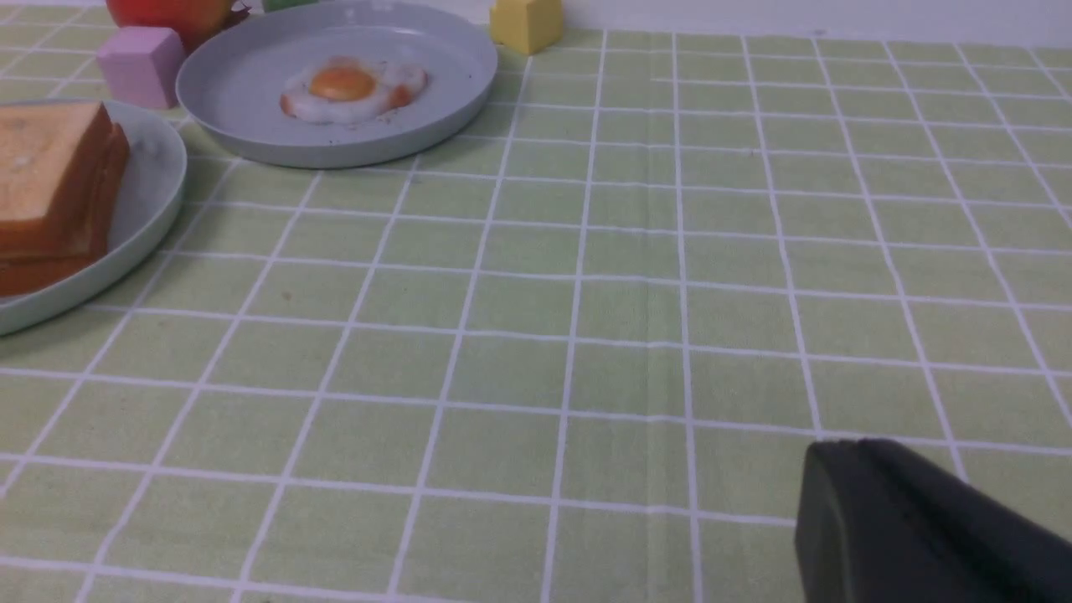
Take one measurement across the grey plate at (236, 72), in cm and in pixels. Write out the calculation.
True size ≈ 18.2 cm
Edges: (177, 84), (491, 84)
Size in the image = 491 - 177 = 314 px
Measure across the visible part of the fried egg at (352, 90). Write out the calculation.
True size ≈ 8.1 cm
Edges: (284, 88), (419, 92)
Size in the image = √((419 - 284)² + (92 - 88)²) = 135 px
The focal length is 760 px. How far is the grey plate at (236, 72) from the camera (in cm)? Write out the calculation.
Distance = focal length × true size / size in the image = 760 × 18.2 / 314 = 44.1 cm
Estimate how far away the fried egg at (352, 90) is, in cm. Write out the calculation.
Distance = focal length × true size / size in the image = 760 × 8.1 / 135 = 45.6 cm
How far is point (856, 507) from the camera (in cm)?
9.2
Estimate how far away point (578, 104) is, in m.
0.466
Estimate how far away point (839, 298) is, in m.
0.339
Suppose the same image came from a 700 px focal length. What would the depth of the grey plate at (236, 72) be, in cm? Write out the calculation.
Distance = focal length × true size / size in the image = 700 × 18.2 / 314 = 40.6 cm
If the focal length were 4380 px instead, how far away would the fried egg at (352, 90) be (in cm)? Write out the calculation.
Distance = focal length × true size / size in the image = 4380 × 8.1 / 135 = 262.8 cm
